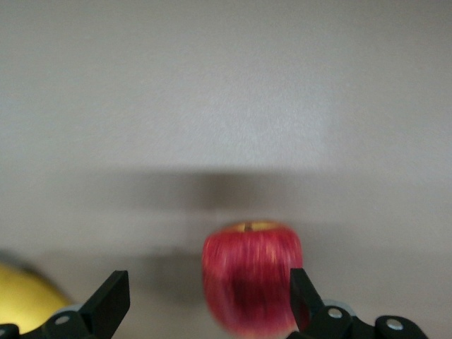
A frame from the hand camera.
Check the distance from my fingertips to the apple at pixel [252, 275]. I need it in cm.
2.6 cm, roughly.

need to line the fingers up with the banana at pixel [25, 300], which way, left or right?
Pretty sure it's left.

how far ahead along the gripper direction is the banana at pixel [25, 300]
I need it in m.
Looks like 0.022 m.

